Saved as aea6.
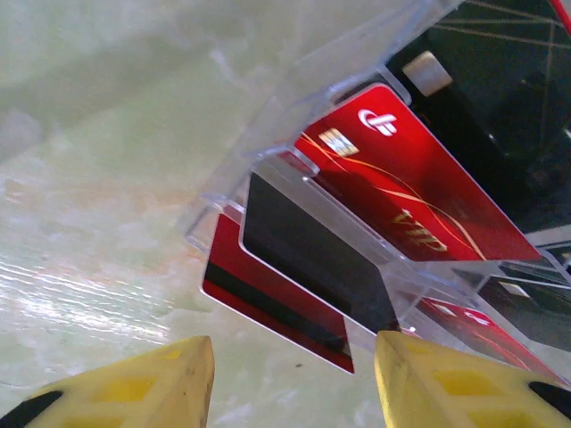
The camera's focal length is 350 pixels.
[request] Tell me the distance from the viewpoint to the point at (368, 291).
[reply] Around 152 millimetres
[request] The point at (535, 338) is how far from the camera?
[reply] Around 195 millimetres
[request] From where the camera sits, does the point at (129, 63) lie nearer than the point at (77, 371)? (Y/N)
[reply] Y
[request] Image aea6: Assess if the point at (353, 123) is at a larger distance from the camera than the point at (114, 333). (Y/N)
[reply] N
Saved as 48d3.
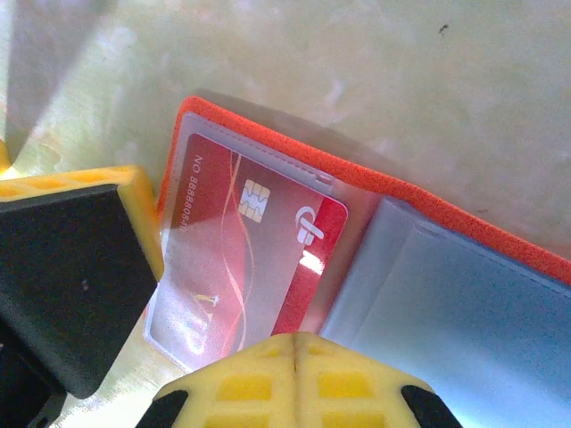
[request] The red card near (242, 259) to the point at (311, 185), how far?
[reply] Around 36 millimetres
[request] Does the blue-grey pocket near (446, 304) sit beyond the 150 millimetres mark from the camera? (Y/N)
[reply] N
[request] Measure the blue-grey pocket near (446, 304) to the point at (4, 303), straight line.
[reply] Around 101 millimetres
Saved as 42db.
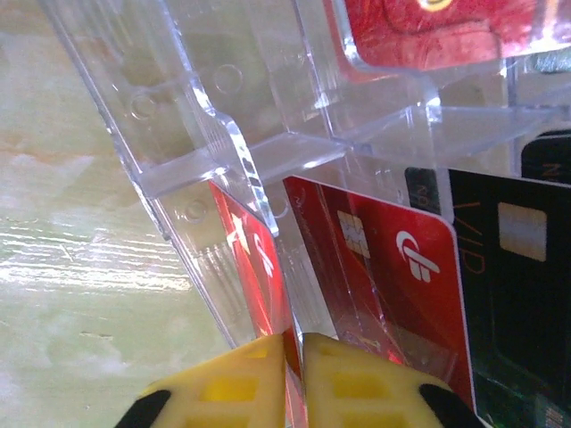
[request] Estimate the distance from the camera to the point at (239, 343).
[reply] Around 146 millimetres
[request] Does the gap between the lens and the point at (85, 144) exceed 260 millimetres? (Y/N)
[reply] N
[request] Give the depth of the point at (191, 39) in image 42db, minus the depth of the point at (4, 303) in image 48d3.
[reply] 32 millimetres
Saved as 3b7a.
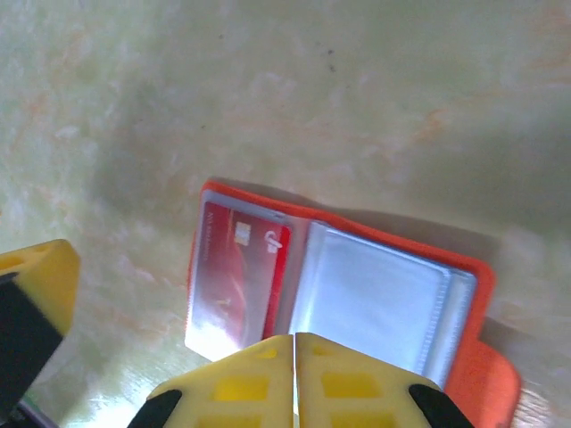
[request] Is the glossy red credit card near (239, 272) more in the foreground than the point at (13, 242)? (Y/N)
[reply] Y
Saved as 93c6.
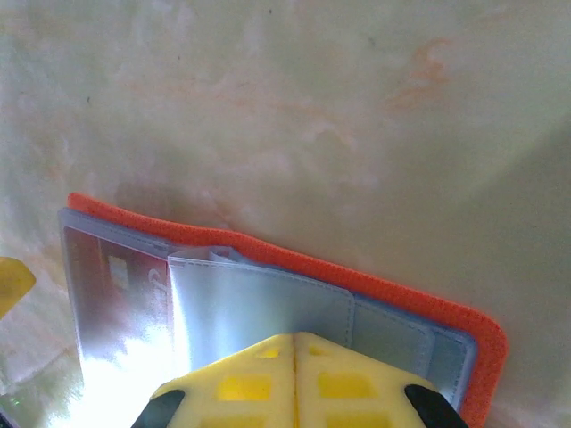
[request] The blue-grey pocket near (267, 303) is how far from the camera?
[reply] Around 95 millimetres
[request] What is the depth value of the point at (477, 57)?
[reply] Around 62 millimetres
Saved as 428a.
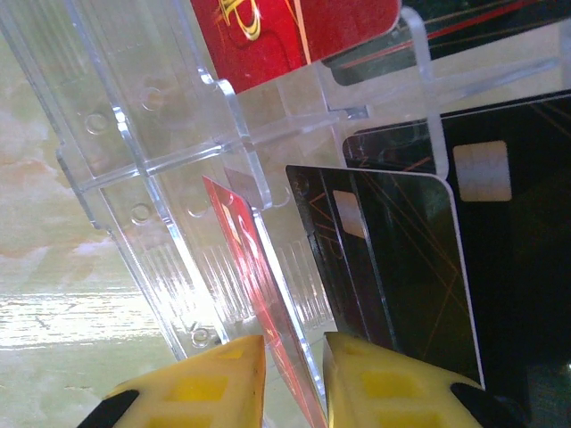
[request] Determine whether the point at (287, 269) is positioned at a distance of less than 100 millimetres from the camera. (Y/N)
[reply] N
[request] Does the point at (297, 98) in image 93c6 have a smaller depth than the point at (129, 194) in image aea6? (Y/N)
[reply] Y
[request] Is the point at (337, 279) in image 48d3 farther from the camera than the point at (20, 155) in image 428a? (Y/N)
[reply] N
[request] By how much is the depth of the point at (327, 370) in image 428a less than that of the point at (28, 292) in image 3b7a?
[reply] 43 millimetres
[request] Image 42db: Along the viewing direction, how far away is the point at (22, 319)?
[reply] Around 117 millimetres
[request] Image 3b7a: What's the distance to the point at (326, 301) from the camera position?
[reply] Around 156 millimetres
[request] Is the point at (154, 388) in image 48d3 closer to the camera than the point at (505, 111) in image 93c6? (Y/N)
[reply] N
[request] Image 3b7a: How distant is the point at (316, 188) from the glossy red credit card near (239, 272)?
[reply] Around 58 millimetres
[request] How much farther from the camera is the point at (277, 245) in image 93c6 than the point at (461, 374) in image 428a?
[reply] 26 millimetres
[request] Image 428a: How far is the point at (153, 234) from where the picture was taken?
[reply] Around 141 millimetres
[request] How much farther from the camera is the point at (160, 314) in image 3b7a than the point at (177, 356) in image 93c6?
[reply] 109 millimetres
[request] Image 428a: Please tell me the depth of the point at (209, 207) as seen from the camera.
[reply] Around 143 millimetres
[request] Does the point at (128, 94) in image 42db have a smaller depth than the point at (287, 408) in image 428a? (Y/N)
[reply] Y
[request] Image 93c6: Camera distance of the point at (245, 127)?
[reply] Around 93 millimetres
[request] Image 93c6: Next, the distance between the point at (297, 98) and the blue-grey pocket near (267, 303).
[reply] Around 54 millimetres
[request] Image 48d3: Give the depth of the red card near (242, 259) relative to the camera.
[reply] Around 115 millimetres
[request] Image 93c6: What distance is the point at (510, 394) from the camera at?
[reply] Around 74 millimetres
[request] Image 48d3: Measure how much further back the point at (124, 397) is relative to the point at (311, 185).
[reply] Around 79 millimetres
